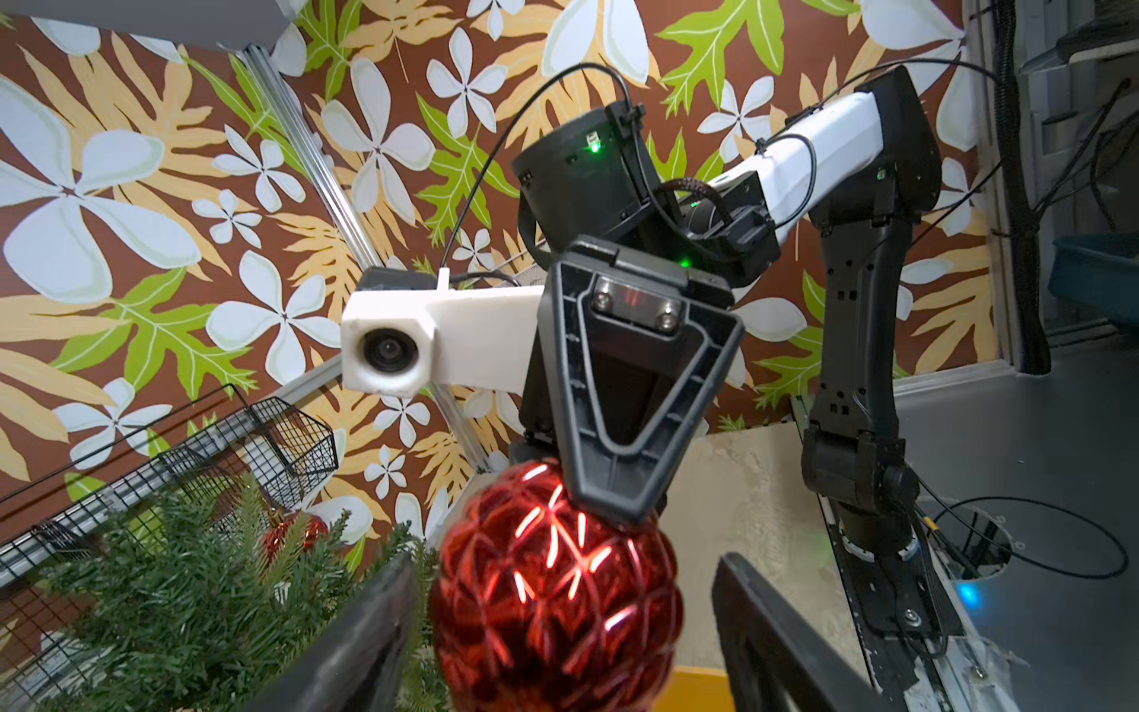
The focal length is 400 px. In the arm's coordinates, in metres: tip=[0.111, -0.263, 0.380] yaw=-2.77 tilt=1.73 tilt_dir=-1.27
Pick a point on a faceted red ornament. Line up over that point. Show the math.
Faceted red ornament: at (555, 594)
Going straight down, the gripper lands at: (567, 577)
Offset right in the image ≈ 0.003 m
Offset up in the image ≈ -0.015 m
Image right, in the arm's axes = (cos(yaw), sin(yaw)) = (cos(-2.77), sin(-2.77)) = (-0.932, -0.363)
Image up, in the arm's axes = (-sin(yaw), cos(yaw)) = (0.363, -0.932)
Move = offset right * image right + offset up * image up = 0.003 * (-0.932, -0.363) + (-0.015) * (0.363, -0.932) = (-0.008, 0.013) m
Goal = tip + move = (0.111, -0.263) + (-0.008, 0.013) = (0.103, -0.250) m
Distance to move = sqrt((-0.008)^2 + 0.013^2) = 0.015 m
Lined up before moving (within 0.02 m)? 0.015 < 0.02, so yes
